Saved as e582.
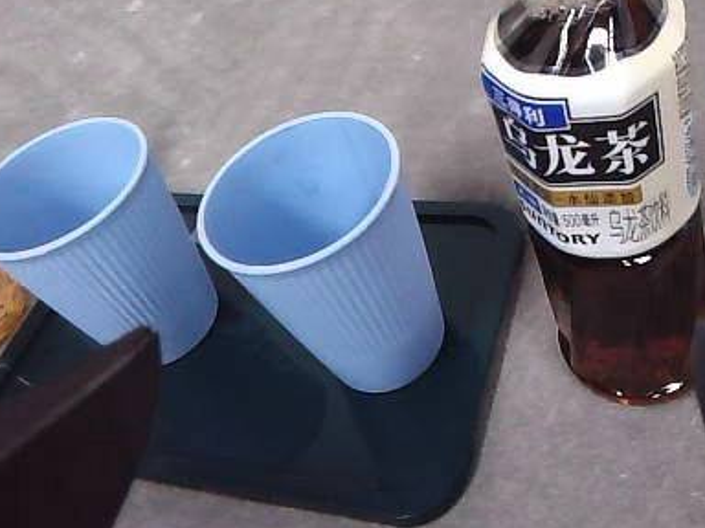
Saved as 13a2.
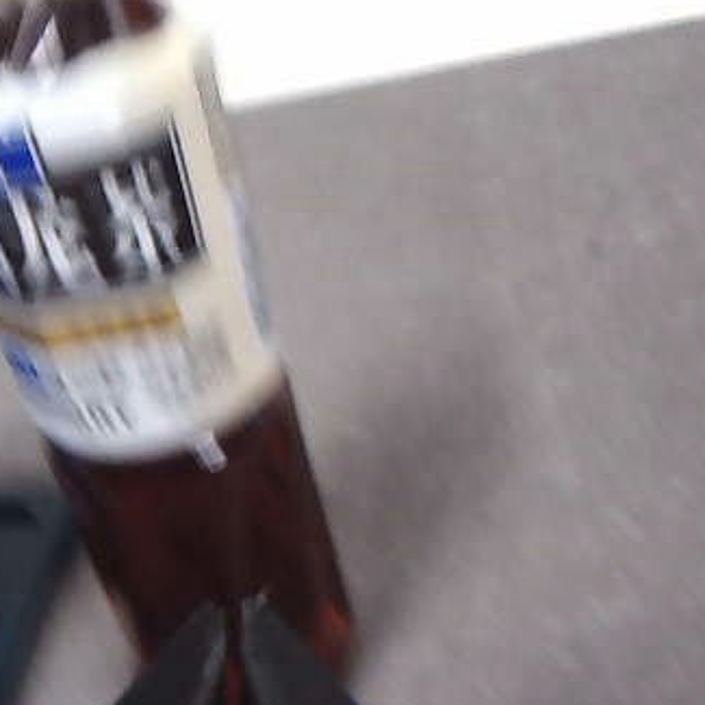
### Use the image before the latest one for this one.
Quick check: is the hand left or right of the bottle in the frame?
left

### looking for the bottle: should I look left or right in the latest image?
left

